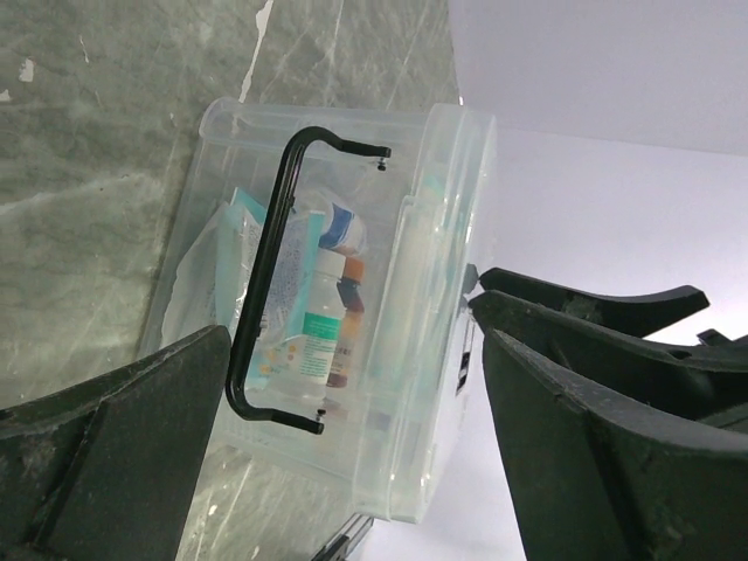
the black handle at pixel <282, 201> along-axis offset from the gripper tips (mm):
38
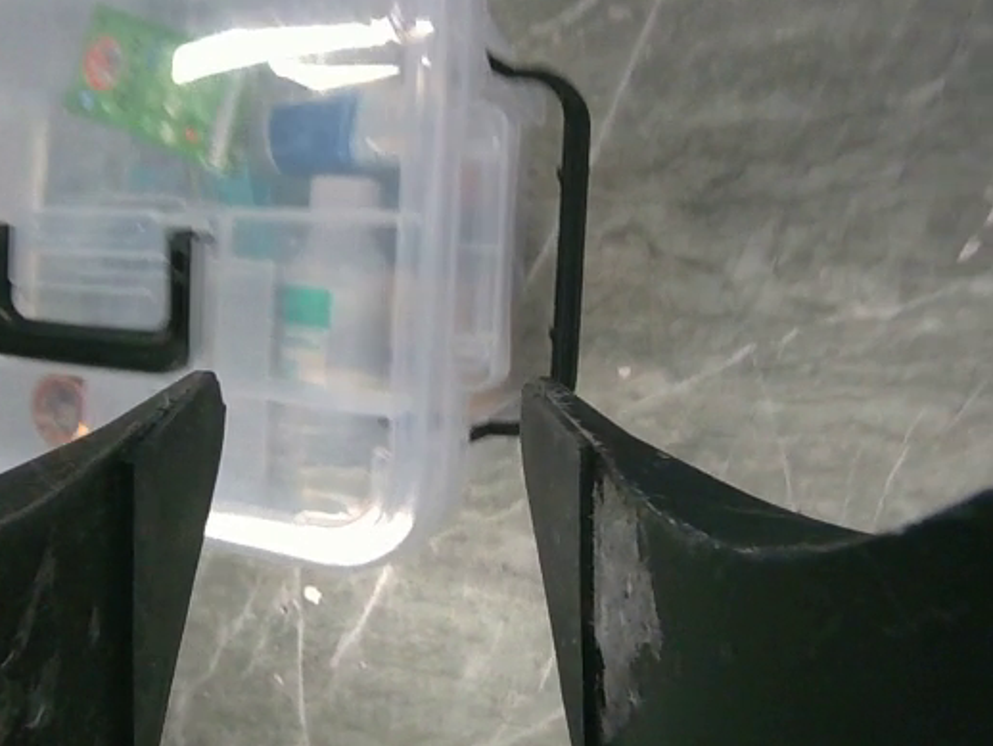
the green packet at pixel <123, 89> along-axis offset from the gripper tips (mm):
103
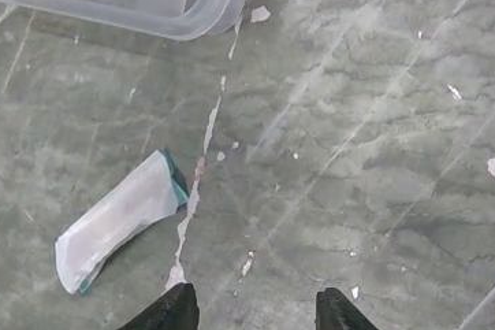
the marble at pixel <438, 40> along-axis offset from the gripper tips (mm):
88
